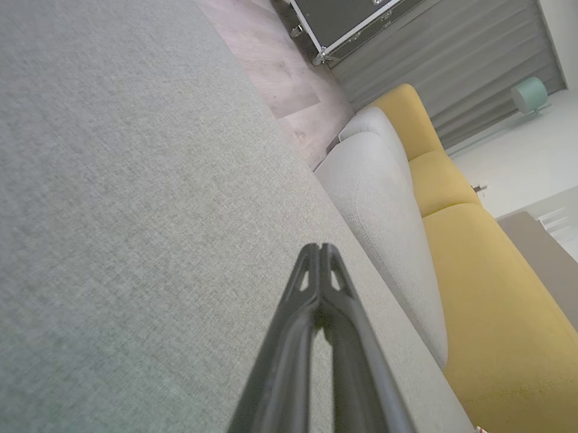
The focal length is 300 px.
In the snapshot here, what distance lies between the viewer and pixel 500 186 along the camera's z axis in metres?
1.999

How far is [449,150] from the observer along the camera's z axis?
10.724ft

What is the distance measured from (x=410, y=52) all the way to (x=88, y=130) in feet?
12.032

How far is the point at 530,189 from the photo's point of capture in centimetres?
174.8

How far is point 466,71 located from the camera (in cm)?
298.9

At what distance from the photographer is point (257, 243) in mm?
212

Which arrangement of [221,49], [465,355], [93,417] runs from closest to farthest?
[93,417]
[221,49]
[465,355]

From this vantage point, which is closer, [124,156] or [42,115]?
[42,115]

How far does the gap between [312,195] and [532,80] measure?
3300mm

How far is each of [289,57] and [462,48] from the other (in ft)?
6.923

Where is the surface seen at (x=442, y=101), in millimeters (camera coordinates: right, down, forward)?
(1714, -1292, 3177)

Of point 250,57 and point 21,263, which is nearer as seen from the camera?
point 21,263

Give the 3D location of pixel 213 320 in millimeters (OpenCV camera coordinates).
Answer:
(-40, 55, 156)

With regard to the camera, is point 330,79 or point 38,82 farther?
point 330,79

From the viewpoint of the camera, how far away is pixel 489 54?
2.869 metres

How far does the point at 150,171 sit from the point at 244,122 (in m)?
0.138

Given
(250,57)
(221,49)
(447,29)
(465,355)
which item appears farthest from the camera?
(447,29)

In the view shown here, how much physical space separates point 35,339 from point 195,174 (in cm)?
11.9

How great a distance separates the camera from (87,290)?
0.120 m

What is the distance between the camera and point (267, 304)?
19.2cm

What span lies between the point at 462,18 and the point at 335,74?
4.559 ft

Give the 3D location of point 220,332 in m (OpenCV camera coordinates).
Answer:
(-0.036, 0.061, 0.156)

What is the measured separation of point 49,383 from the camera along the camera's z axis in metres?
0.100
